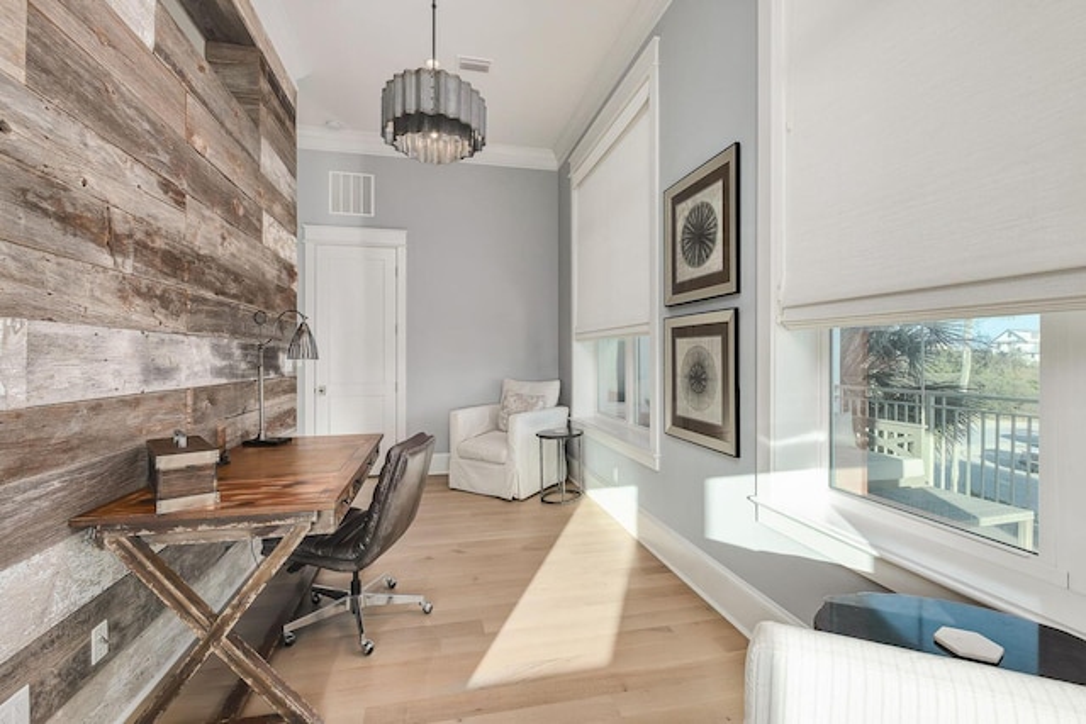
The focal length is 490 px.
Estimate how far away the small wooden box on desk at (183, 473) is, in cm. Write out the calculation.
Opposite edges: (182, 434), (182, 511)
True size ≈ 22.0 cm
Apparent size = 511 - 434 = 77 px
Distance from the camera = focal length · true size / apparent size = 490 · 22.0 / 77 = 140.0 cm
